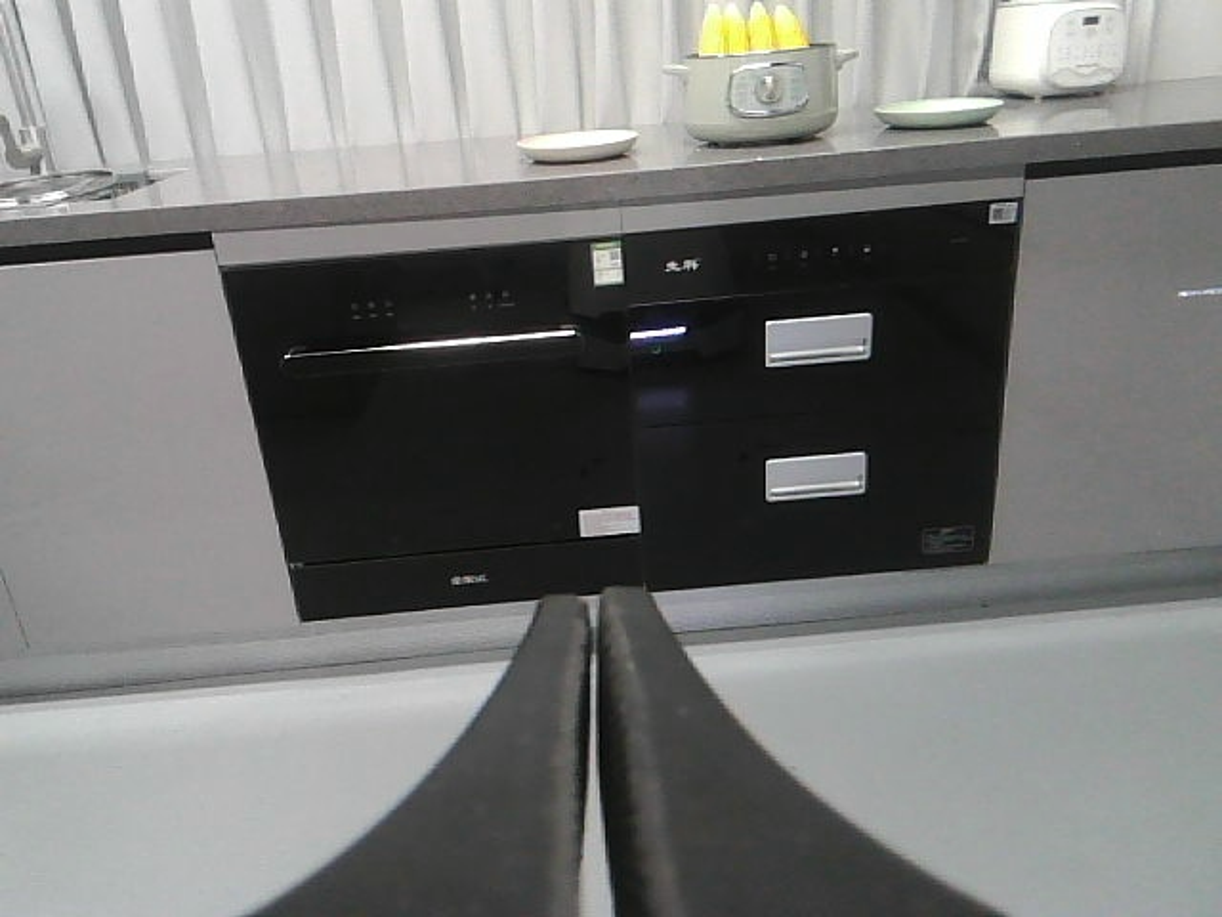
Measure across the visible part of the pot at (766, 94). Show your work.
Physical span ≈ 23.3 cm
Edges: (684, 103), (837, 87)
Span in the image = sqrt((837 - 684)^2 + (103 - 87)^2) = 154 px
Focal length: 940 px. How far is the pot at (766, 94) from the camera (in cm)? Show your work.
Distance from the camera = focal length * physical span / span in the image = 940 * 23.3 / 154 = 142.2 cm
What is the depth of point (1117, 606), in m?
1.637
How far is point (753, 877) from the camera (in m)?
0.061
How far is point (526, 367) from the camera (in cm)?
143.8
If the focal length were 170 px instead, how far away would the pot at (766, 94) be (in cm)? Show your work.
Distance from the camera = focal length * physical span / span in the image = 170 * 23.3 / 154 = 25.7 cm
